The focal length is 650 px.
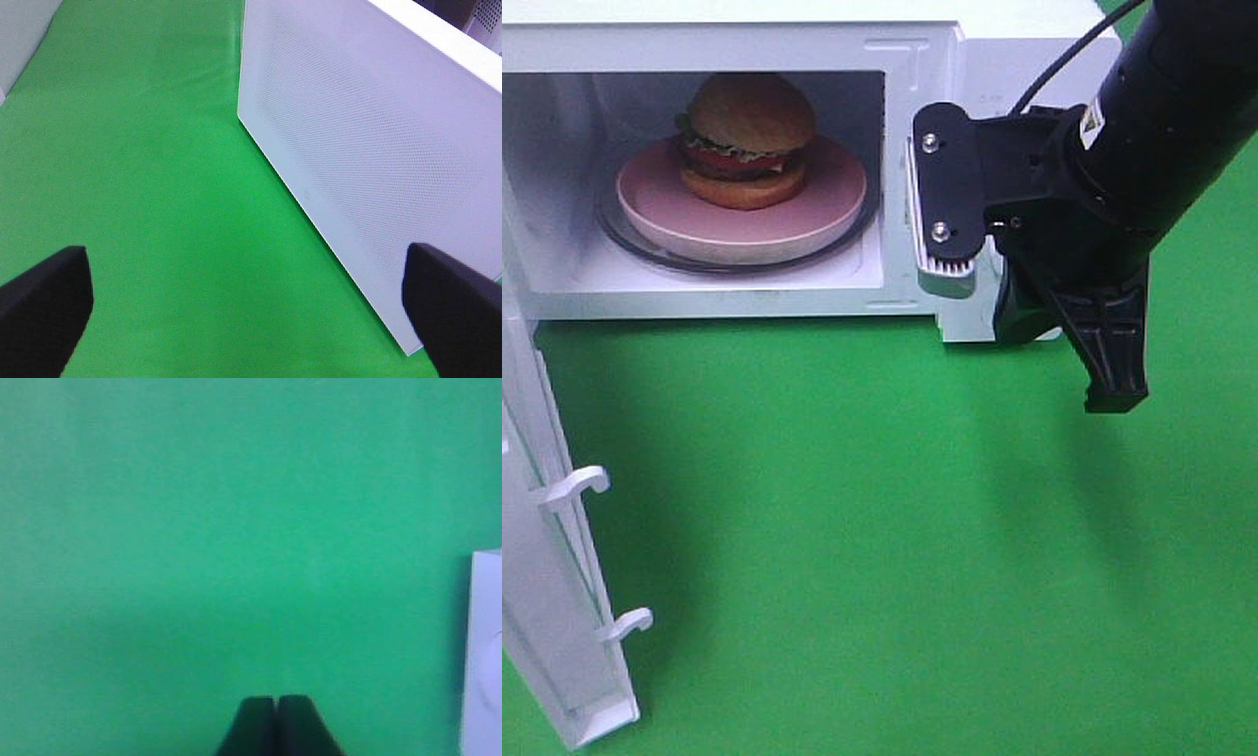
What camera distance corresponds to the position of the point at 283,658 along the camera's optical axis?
0.866 feet

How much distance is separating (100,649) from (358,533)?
11.1 cm

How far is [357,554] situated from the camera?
10.55 inches

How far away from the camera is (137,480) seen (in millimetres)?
235

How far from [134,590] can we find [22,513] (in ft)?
0.15

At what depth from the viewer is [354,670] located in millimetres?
275

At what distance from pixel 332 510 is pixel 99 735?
124mm

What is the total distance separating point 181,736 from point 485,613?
132 mm

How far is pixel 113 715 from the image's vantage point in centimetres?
24.5

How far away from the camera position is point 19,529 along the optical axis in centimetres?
22.5

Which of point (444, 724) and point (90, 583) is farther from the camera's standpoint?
point (444, 724)

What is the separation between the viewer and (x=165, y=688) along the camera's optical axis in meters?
0.25

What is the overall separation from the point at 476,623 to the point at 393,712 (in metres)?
0.05

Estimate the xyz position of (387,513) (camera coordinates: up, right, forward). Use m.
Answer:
(0.022, 0.056, 0.270)

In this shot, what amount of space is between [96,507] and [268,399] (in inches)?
2.93

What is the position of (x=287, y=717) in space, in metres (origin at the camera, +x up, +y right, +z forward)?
(-0.025, 0.006, 0.107)

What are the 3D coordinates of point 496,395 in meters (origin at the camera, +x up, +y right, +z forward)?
(0.071, 0.102, 0.274)

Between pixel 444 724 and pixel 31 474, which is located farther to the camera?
pixel 444 724

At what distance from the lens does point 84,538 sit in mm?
232

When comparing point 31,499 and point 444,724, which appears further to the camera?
point 444,724

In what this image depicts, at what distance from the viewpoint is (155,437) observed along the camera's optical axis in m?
0.23
